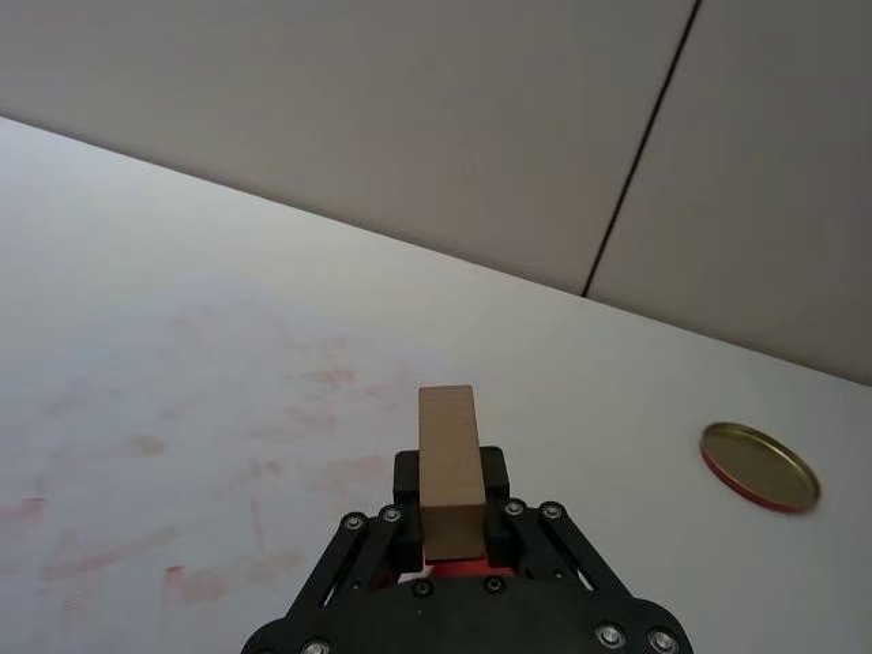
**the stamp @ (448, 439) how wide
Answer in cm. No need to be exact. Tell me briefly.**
For the stamp @ (448, 439), the width is 2 centimetres.

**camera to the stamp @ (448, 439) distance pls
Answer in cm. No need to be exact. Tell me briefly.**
The range from the camera to the stamp @ (448, 439) is 16 centimetres.

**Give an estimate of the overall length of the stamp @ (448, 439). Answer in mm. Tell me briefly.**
The length of the stamp @ (448, 439) is about 52 millimetres.

